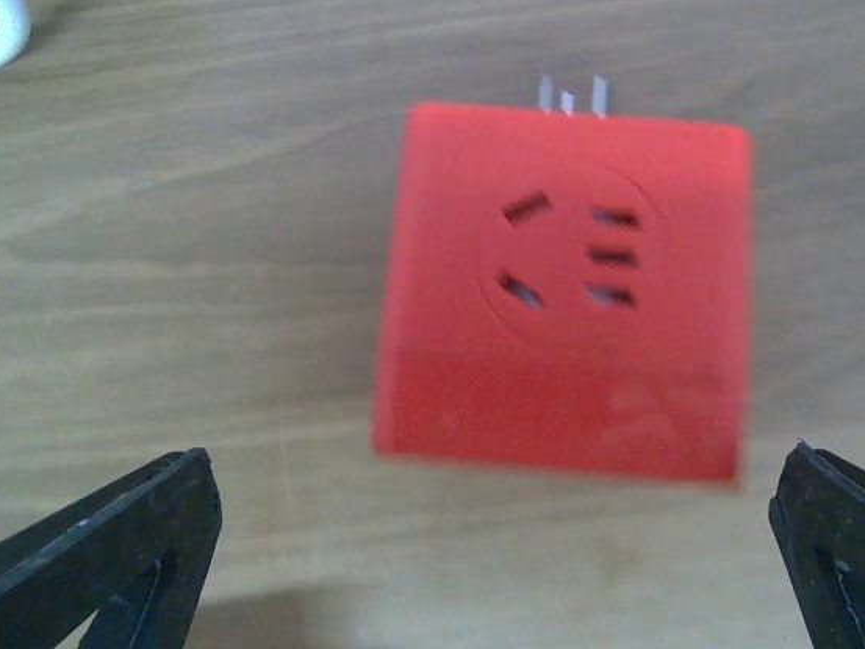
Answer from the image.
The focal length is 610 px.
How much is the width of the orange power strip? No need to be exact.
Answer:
0.06 m
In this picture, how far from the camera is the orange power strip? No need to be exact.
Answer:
0.10 m
